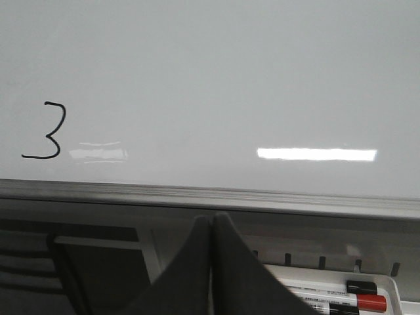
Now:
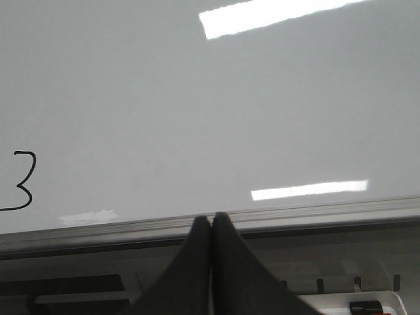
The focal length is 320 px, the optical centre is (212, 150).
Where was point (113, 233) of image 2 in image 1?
[136, 193]
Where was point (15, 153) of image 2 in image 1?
[45, 103]
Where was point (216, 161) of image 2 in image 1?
[241, 138]
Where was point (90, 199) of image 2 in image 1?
[115, 159]
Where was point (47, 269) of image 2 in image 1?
[70, 215]
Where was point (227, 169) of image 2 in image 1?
[251, 148]
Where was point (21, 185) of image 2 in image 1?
[50, 136]
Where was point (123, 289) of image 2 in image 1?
[137, 240]
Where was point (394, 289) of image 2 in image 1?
[392, 274]
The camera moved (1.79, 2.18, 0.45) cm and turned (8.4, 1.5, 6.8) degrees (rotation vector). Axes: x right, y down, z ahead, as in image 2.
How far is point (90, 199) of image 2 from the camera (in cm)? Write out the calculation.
Same point in image 1: (115, 159)
Lens distortion: small
Without the rotation = (115, 159) rotated by (-8.4, -1.5, -6.8) degrees = (109, 219)
Shift in y = 219 - 199 = 20 px
Pixels from centre = 219 - 150 = 69 px
Depth = (focal length × move down - pixels from centre × move ahead) / shift = (320 × 2.18 - 69 × 0.45) / 20 = (697.6 - 31.05) / 20 = 666.55 / 20 = 33.3 cm
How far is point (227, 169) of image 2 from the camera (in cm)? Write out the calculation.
Same point in image 1: (251, 148)
Lens distortion: small
Without the rotation = (251, 148) rotated by (-8.4, -1.5, -6.8) degrees = (245, 191)
Shift in y = 191 - 169 = 22 px
Pixels from centre = 191 - 150 = 41 px
Depth = (focal length × move down - pixels from centre × move ahead) / shift = (320 × 2.18 - 41 × 0.45) / 22 = (697.6 - 18.45) / 22 = 679.15 / 22 = 30.9 cm
